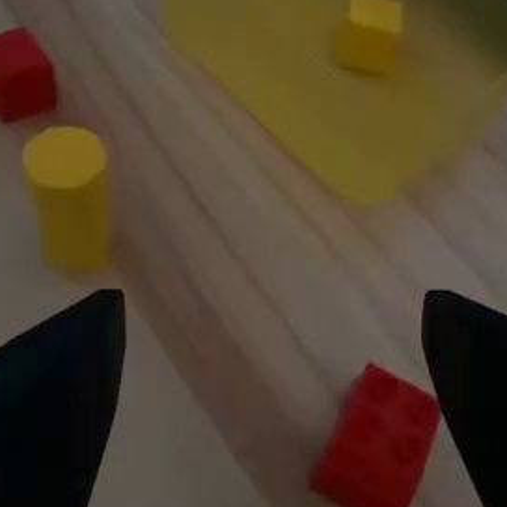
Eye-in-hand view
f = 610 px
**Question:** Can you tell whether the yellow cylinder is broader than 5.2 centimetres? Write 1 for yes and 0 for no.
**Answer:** 0

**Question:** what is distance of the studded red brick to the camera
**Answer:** The studded red brick sits about 21.6 centimetres away.

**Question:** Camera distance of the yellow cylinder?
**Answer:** It's 21.7 centimetres away.

